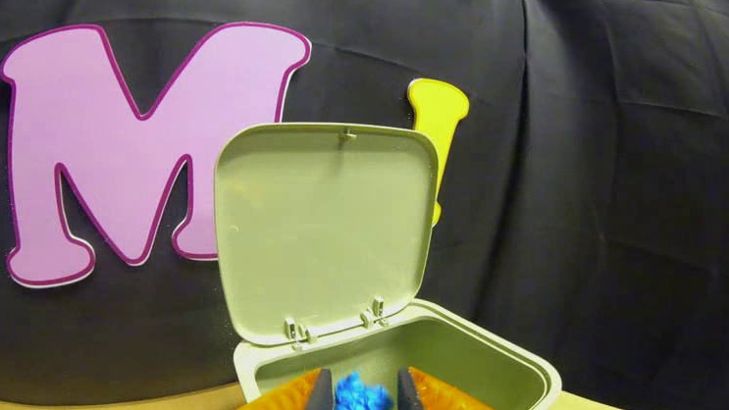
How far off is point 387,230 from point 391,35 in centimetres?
31.7

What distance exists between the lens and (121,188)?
0.23 metres

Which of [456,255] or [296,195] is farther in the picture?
[456,255]

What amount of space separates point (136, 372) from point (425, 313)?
371 millimetres

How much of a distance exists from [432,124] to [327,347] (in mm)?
393

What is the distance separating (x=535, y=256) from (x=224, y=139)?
2.632 ft

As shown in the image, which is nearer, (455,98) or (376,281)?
(376,281)

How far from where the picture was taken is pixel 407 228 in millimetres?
281

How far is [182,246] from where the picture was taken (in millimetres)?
282

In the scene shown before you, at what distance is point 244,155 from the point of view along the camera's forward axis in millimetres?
188

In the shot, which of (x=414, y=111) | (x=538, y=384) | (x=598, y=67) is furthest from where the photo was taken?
(x=598, y=67)

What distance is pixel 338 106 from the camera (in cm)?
36.4

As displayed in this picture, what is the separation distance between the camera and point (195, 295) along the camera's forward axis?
30.1 cm

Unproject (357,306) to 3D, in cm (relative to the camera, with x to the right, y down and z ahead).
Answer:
(-0.6, 10.4, 27.0)

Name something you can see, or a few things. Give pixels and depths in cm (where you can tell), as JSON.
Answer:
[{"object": "blue crumpled paper", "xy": [364, 404]}, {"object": "pale green bin", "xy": [518, 366], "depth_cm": 20.3}]

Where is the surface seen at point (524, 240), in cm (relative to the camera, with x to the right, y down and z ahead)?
(43.1, 10.1, 76.3)

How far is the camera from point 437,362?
28.1cm

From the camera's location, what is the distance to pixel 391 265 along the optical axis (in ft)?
0.92
